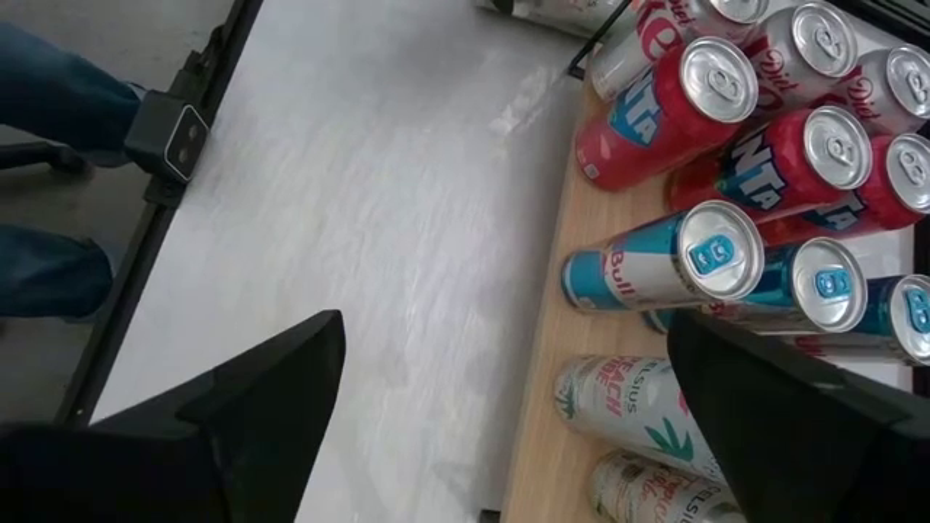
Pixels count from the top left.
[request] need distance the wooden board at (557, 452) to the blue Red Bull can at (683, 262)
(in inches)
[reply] 6.8
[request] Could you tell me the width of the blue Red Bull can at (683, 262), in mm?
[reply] 47
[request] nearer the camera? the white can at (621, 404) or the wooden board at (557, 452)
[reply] white can
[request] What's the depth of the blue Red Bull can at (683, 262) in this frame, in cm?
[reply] 23.1
